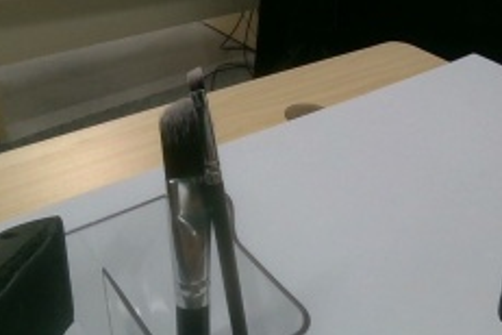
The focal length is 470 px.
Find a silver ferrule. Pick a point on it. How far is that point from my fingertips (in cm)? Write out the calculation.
Where the fingertips would meet: at (277, 235), depth ≈ 11.4 cm
Silver ferrule: at (190, 220), depth ≈ 15.4 cm
Ahead = object depth - fingertip depth = 15.4 - 11.4 = 4.0 cm
Right of the fingertips ≈ -2.5 cm
Down from the fingertips ≈ -0.2 cm
Total distance = sqrt(ahead^2 + right^2 + down^2) = sqrt(4.0^2 + (-2.5)^2 + (-0.2)^2) = 4.7 cm
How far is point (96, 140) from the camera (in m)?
0.385
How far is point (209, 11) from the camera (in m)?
1.667
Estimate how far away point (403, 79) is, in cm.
52.3
